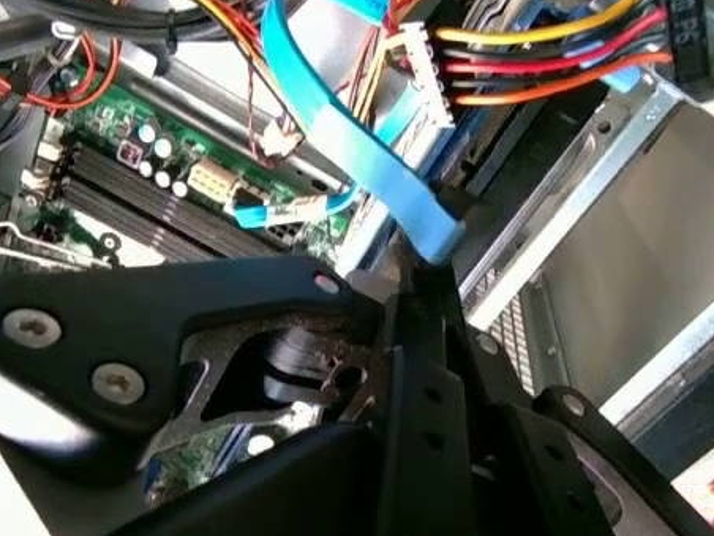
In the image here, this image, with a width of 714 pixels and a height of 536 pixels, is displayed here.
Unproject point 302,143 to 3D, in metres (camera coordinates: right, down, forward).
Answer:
(-0.026, -0.060, 0.309)

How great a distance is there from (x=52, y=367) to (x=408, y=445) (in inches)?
1.69

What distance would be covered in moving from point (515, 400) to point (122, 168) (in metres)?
0.253

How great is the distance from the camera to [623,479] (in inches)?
3.95

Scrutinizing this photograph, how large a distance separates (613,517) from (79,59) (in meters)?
0.292

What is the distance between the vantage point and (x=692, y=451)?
156 millimetres

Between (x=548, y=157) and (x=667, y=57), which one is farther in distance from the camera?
(x=548, y=157)

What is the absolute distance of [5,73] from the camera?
26.9cm

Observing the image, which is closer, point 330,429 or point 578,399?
point 330,429

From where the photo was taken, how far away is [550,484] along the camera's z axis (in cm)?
8.2

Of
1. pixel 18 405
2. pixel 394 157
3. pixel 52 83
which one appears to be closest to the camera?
pixel 18 405

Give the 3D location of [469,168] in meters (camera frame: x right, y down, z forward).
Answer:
(0.028, -0.024, 0.154)

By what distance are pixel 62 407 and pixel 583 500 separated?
66 mm

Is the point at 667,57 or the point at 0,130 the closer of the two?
the point at 667,57

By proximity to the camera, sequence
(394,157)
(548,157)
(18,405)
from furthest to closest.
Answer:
(548,157) > (394,157) > (18,405)

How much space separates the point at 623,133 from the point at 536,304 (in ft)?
0.488

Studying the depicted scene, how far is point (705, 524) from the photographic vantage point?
0.309ft

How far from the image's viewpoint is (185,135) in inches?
11.95

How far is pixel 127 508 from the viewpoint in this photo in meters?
0.070

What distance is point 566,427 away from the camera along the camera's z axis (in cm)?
10.9

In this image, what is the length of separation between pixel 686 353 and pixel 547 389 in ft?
0.185

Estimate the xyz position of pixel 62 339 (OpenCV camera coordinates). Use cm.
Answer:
(-3.5, 0.8, 7.4)

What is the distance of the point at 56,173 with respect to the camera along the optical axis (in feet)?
1.006
